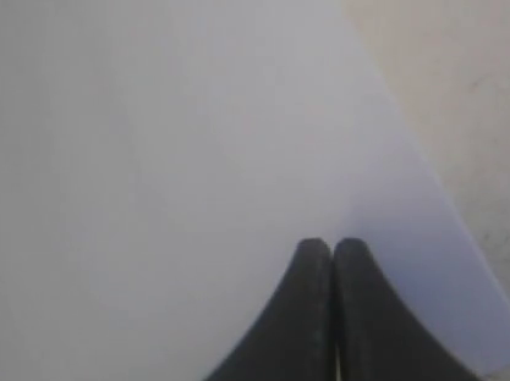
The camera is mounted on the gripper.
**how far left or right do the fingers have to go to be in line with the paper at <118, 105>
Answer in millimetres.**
54 mm left

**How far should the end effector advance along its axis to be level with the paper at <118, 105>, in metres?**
Around 0.050 m

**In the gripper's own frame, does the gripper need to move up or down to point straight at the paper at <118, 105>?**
Up

